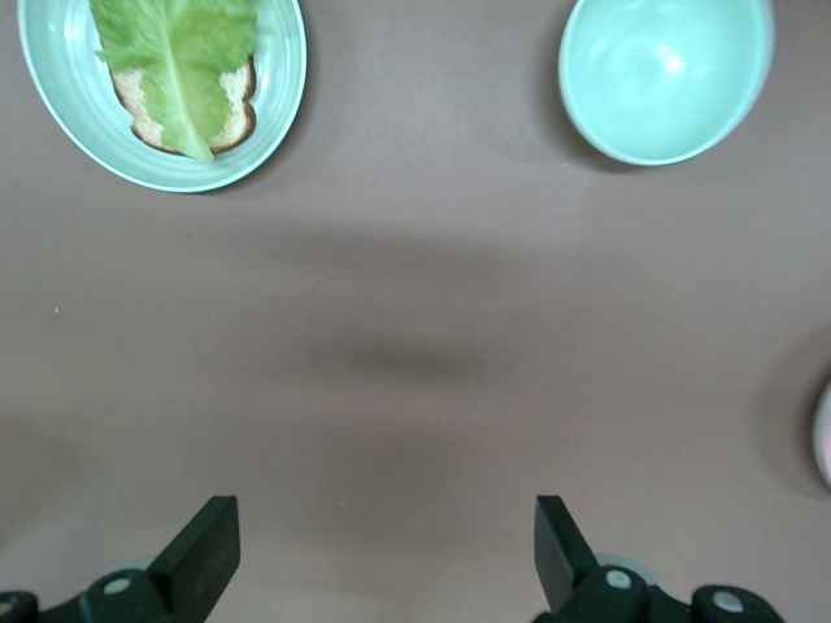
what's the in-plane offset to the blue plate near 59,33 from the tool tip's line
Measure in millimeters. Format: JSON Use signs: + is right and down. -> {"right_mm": -251, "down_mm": -249}
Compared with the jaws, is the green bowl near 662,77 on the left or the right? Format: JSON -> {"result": "right"}
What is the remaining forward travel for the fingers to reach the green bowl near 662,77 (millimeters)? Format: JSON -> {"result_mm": 225}
